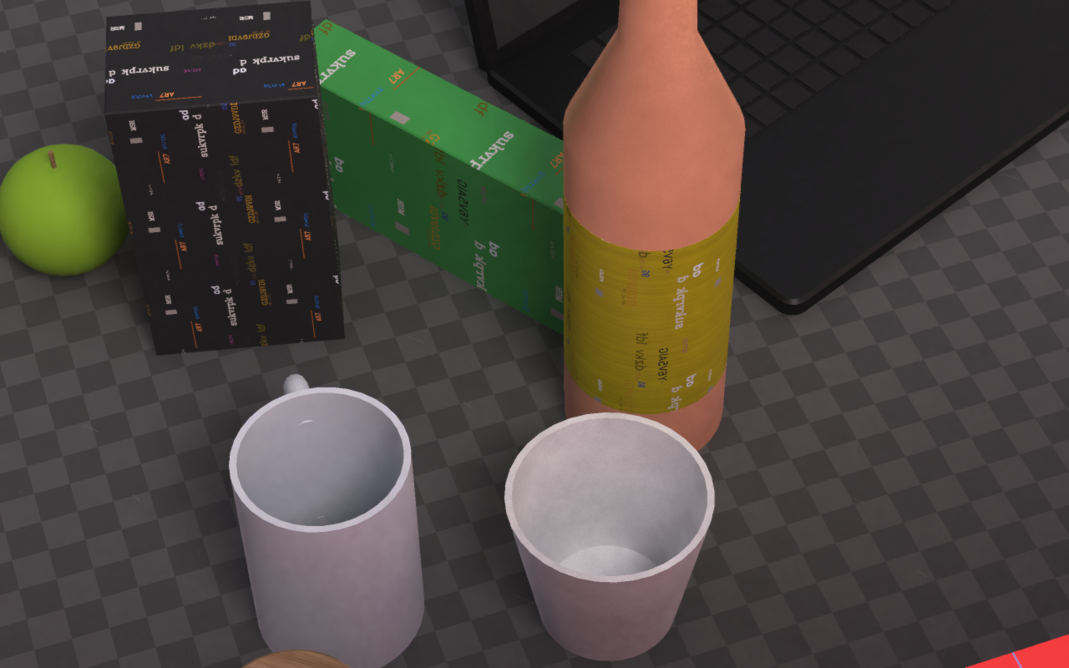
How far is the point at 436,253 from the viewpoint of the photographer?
1.151m

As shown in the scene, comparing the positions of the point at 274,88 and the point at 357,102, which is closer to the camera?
the point at 274,88

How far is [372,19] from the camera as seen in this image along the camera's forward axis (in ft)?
4.195

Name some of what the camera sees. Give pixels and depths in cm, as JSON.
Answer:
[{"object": "box", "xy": [444, 173], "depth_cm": 109.9}, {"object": "cup", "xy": [609, 526], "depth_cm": 103.3}]

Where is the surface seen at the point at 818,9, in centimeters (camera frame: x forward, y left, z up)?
(126.0, -15.6, 17.8)

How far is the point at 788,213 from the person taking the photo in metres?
1.162

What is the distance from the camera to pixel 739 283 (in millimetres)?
1148

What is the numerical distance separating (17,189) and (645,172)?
0.352m

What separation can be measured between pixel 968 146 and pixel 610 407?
10.74 inches

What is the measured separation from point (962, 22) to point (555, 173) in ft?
0.986

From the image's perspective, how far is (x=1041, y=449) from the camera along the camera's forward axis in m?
1.078

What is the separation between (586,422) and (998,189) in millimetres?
314

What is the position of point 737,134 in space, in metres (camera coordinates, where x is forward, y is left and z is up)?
(0.946, -0.084, 0.082)

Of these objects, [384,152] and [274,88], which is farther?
[384,152]

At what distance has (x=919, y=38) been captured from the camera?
4.085 ft

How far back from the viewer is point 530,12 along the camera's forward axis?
1236 millimetres

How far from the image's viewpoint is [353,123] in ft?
3.677

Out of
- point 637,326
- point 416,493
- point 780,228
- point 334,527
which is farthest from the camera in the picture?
point 780,228
